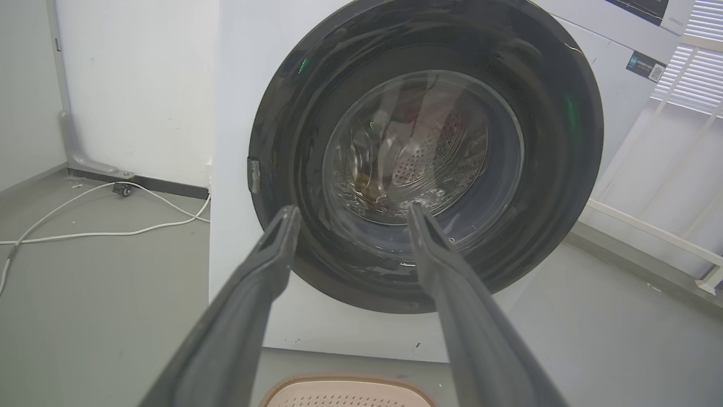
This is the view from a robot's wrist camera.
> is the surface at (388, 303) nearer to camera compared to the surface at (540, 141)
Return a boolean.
False
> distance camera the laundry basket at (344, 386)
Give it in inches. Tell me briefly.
Around 18.5 inches.
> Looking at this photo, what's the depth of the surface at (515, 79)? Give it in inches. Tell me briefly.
The camera is 13.7 inches from the surface at (515, 79).
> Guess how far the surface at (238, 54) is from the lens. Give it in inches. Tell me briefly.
12.7 inches from the camera.
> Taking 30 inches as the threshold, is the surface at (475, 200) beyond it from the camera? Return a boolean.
False
